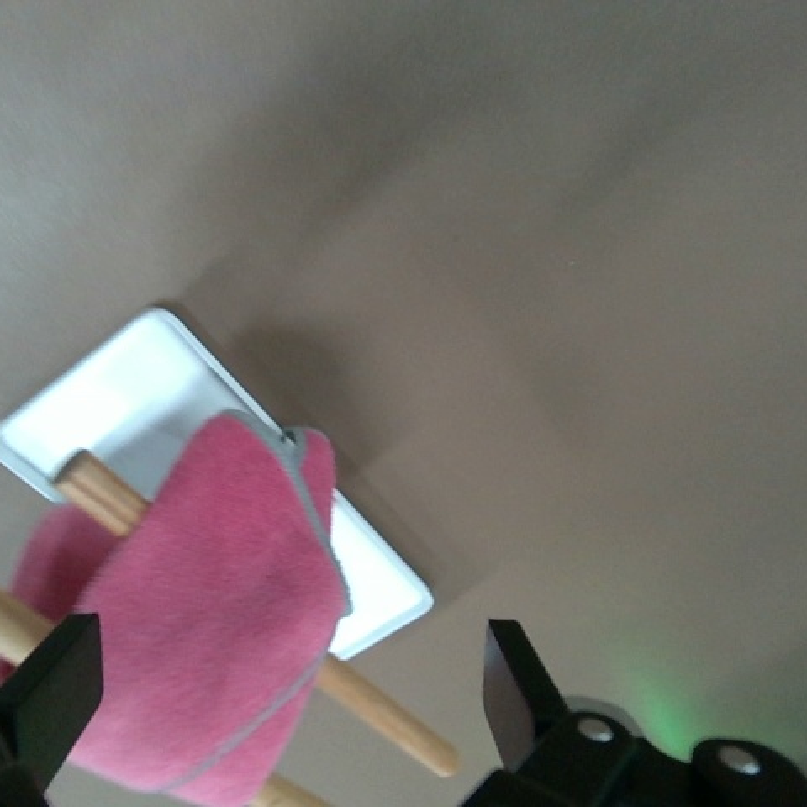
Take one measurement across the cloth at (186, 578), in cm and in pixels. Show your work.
Physical size ≈ 12.1 cm
Edges: (100, 776), (252, 428)
Apparent size = sqrt((252 - 100)^2 + (776 - 428)^2) = 380 px
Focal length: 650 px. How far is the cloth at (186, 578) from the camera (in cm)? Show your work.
Distance from the camera = focal length * physical size / apparent size = 650 * 12.1 / 380 = 20.7 cm
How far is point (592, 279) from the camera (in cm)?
30.5
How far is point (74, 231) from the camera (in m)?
0.257
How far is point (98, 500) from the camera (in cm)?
20.0
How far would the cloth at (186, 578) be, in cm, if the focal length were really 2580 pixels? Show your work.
Distance from the camera = focal length * physical size / apparent size = 2580 * 12.1 / 380 = 82.2 cm
